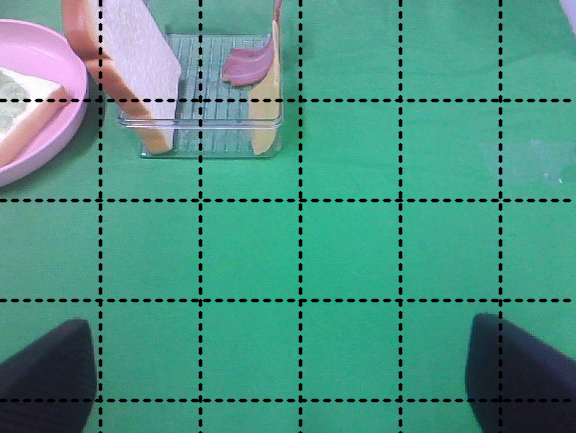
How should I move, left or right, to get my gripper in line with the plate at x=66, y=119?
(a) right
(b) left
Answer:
b
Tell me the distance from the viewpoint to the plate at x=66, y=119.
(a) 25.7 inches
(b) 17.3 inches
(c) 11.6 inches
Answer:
b
